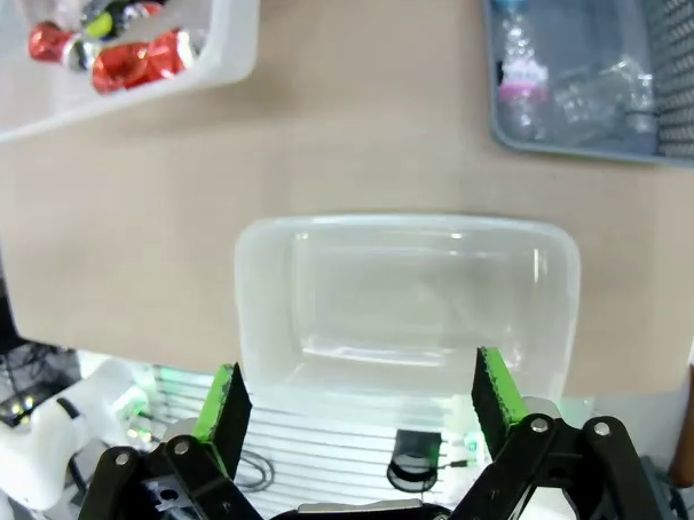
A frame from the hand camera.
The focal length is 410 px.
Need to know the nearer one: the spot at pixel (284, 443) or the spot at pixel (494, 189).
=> the spot at pixel (494, 189)
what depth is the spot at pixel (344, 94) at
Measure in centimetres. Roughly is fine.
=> 44 centimeters
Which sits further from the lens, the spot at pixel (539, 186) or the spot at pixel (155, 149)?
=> the spot at pixel (155, 149)
